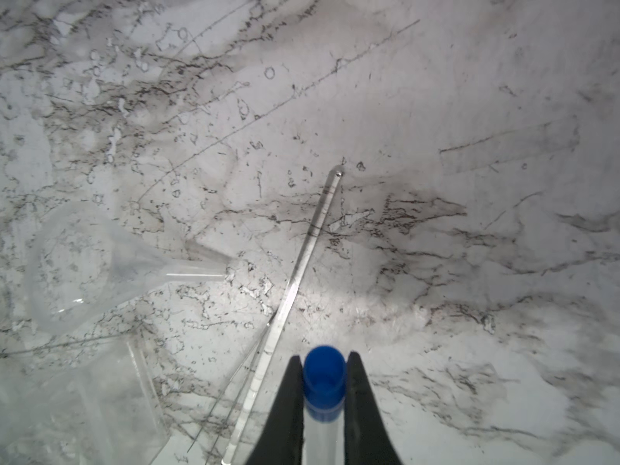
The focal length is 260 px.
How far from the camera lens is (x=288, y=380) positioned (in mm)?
81

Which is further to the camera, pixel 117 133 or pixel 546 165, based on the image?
pixel 117 133

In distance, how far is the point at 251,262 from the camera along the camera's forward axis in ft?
0.51

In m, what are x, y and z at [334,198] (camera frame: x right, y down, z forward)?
(0.013, -0.017, 0.138)

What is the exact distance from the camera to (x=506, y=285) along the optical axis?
127 millimetres

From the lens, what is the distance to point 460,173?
12.3 centimetres

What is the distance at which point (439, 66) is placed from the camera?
0.12 meters

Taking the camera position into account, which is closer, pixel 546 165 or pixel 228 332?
pixel 546 165

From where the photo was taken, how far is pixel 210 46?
0.452ft

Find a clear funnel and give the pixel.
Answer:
(90,266)

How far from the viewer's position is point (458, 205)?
0.412 ft

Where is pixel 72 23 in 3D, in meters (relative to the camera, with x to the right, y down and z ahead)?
(-0.139, -0.115, 0.153)

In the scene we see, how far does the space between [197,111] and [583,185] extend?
7.68 inches

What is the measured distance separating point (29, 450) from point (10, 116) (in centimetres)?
24.7

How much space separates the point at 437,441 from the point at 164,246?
0.636 ft

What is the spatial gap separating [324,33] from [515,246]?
0.14 m

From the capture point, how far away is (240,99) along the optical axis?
139 millimetres

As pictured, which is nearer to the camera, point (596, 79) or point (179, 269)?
point (596, 79)

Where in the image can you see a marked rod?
[303,258]
